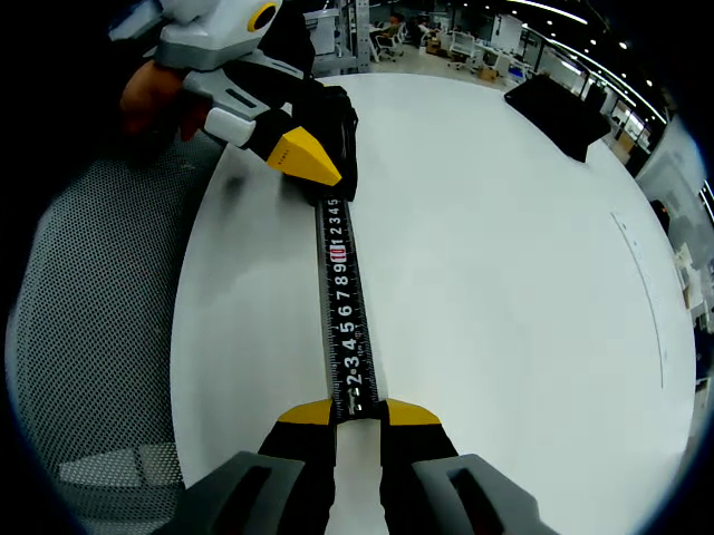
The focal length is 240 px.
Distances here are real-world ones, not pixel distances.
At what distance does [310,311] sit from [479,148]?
0.847 feet

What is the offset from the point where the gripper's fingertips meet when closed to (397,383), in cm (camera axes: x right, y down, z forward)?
(1.9, -0.1, 0.6)

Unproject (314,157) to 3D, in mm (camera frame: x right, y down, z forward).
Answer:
(-29, -82, 137)

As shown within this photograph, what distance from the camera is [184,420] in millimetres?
117

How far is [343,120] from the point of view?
15.1 centimetres

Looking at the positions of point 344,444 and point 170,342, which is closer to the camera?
point 344,444

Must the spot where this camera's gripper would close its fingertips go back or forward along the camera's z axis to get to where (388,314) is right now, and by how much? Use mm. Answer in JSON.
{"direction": "forward", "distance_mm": 24}

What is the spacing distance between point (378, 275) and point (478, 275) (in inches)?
2.91

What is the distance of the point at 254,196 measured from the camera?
201 millimetres

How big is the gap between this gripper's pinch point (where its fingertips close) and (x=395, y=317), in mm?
50

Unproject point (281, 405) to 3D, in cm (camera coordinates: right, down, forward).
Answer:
(-4.8, 7.6, 12.7)

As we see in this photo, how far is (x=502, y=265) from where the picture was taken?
0.527ft

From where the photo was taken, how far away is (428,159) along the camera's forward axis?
0.688 ft

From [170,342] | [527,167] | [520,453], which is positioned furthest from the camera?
[527,167]

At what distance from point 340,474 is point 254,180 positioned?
10.43 inches

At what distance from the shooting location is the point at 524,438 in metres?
0.107

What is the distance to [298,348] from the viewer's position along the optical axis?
142mm

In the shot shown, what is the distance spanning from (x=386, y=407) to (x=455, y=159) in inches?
9.31

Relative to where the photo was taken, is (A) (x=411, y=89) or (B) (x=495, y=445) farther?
(A) (x=411, y=89)

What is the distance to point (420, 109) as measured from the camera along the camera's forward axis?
264mm

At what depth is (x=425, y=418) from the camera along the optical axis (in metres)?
0.083

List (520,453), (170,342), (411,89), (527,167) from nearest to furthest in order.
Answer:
(520,453)
(170,342)
(527,167)
(411,89)

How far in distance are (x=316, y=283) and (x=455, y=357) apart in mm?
104

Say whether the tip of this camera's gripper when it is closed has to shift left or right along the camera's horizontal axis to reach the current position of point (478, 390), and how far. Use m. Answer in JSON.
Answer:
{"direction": "right", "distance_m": 0.072}

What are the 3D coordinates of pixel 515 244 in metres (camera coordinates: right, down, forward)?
(0.134, -0.032, 0.168)

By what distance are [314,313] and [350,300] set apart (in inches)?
1.36
